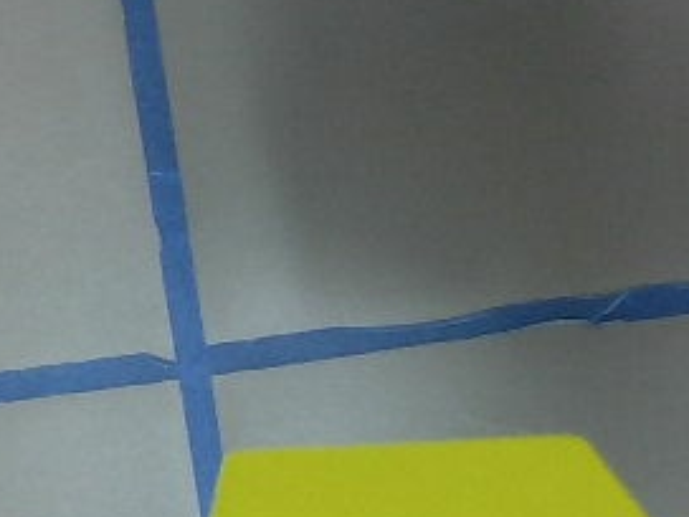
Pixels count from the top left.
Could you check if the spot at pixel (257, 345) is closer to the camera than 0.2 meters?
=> no
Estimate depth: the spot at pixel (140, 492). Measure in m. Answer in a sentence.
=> The camera is 0.375 meters from the spot at pixel (140, 492).
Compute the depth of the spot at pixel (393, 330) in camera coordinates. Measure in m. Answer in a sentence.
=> That's 0.371 meters.
